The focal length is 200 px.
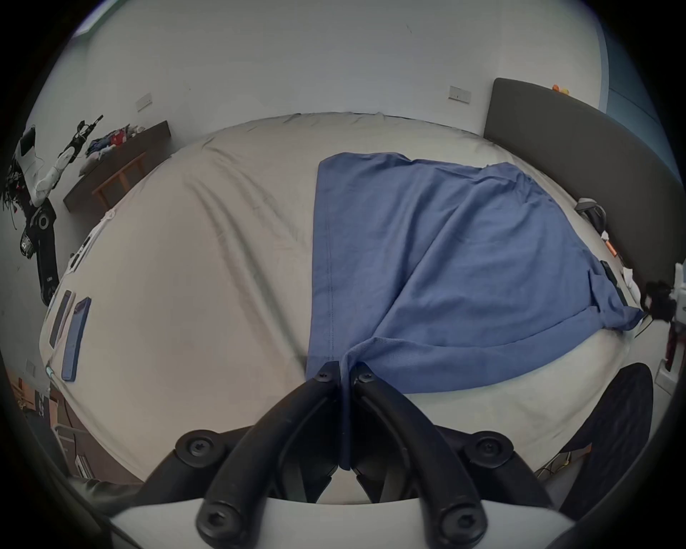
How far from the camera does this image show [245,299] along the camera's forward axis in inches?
7.13

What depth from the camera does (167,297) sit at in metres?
0.177

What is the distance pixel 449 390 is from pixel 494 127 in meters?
1.615

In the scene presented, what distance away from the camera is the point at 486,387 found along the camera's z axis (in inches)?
4.56

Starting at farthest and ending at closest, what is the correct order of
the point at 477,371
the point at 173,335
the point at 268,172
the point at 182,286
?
the point at 268,172, the point at 182,286, the point at 173,335, the point at 477,371

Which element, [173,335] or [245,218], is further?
[245,218]

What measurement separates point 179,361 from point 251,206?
0.776ft

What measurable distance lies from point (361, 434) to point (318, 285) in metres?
0.136

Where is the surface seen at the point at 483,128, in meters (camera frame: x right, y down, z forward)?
(1.022, -1.073, 0.988)

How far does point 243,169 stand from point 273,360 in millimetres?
438

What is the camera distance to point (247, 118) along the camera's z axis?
938 millimetres

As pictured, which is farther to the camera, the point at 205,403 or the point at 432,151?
the point at 432,151

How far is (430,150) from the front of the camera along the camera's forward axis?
0.510m

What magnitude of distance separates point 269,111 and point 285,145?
0.808 metres

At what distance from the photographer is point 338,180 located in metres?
0.321

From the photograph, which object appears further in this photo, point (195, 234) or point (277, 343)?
point (195, 234)

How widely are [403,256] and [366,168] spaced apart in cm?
24.4

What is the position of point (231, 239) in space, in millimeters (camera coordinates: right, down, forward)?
(-144, -46, 234)

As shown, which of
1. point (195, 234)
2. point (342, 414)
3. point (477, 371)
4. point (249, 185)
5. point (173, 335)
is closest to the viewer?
point (342, 414)

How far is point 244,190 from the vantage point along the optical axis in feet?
1.051

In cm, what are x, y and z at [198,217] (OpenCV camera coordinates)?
(-24.0, -9.7, 27.4)

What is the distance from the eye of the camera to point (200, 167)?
1.487ft

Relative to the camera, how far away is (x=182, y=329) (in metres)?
0.158
